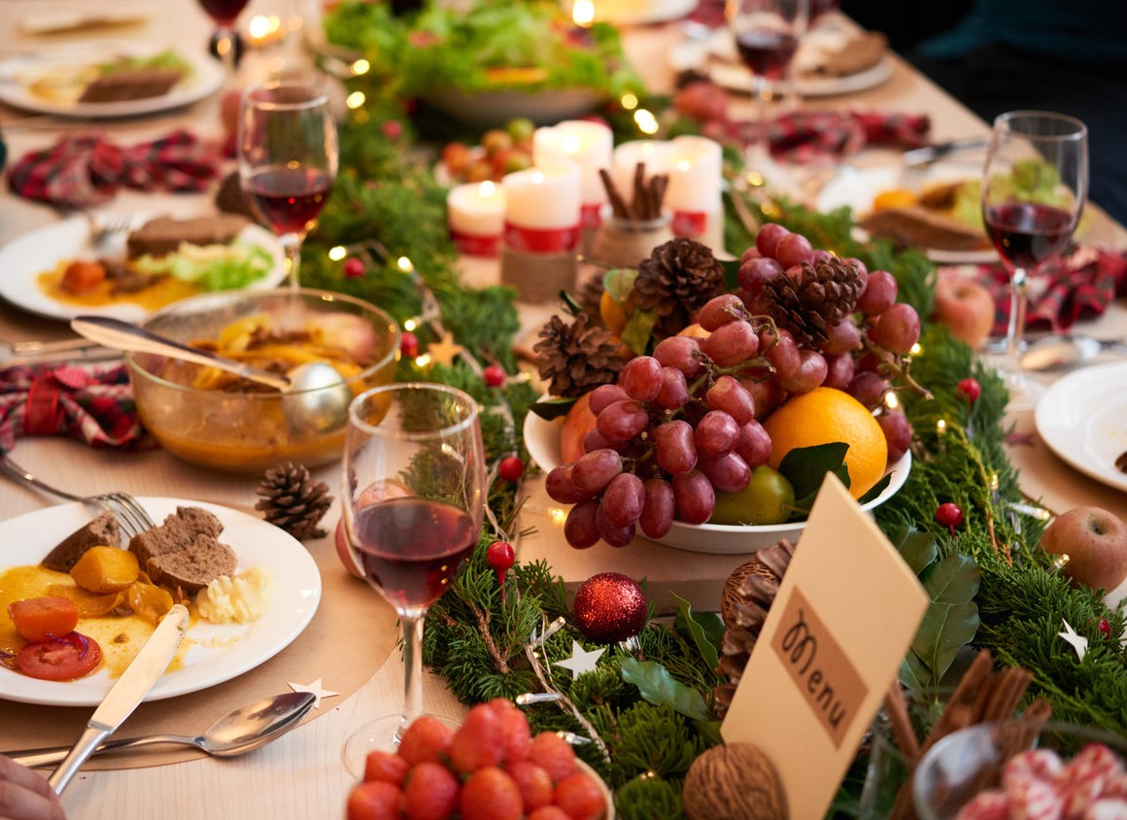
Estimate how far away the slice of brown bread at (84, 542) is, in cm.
98.7
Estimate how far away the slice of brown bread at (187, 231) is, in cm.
165.4
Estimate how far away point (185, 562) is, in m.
0.97
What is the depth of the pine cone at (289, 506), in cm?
108.8
